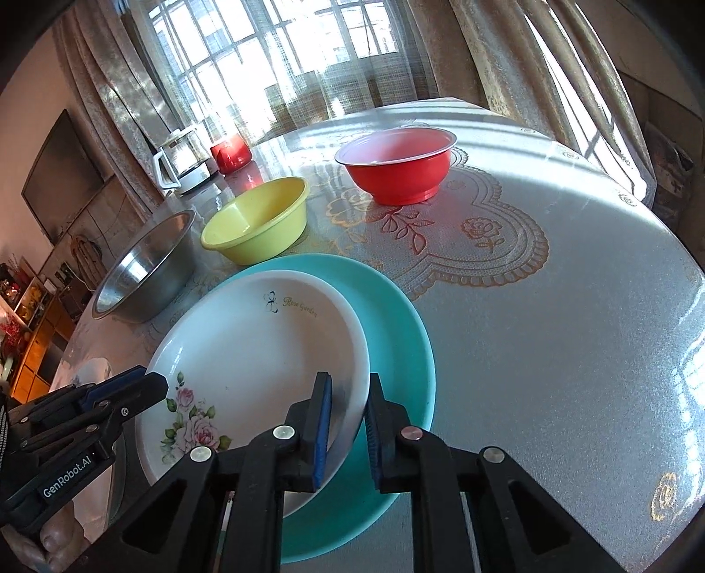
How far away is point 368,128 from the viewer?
471 mm

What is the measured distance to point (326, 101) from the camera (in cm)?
78.8

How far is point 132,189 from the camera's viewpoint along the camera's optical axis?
919 millimetres

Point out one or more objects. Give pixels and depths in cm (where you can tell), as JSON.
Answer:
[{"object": "cabinet", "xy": [31, 348]}, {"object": "larger teal plate", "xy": [392, 326], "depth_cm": 14.2}, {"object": "round table", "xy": [551, 309], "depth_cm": 12.8}, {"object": "white rose-pattern plate", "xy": [260, 348], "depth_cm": 16.0}]

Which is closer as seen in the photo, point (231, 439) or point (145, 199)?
point (231, 439)

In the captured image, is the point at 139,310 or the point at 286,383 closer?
the point at 286,383

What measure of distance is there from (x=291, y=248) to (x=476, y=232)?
6.26 inches

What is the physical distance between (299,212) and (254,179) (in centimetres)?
29.8

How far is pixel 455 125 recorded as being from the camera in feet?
1.228

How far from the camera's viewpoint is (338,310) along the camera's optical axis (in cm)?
13.2

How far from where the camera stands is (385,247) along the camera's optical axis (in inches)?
7.98

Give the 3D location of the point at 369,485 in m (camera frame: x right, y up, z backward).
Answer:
(0.010, -0.074, -0.096)

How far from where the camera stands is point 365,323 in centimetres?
15.4

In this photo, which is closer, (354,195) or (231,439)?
(231,439)

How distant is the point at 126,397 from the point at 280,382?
0.093m

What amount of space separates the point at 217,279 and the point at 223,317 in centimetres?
9.7

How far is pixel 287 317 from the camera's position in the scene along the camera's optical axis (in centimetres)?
16.0

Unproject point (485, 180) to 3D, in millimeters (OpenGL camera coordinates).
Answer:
(144, 131, -231)
